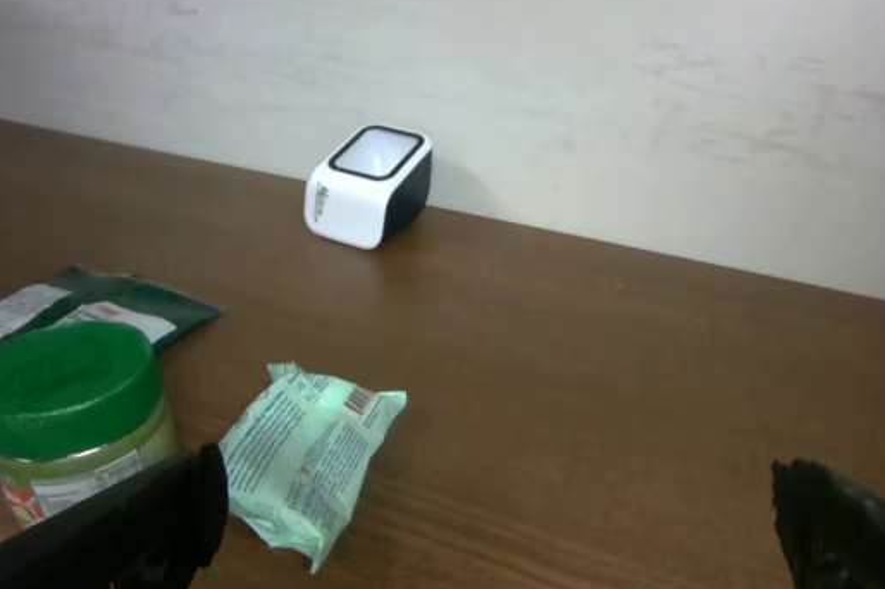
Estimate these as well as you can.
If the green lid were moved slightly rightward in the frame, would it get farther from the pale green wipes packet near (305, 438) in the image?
no
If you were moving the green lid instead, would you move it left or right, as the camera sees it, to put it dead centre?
right
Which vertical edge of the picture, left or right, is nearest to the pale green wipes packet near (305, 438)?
left
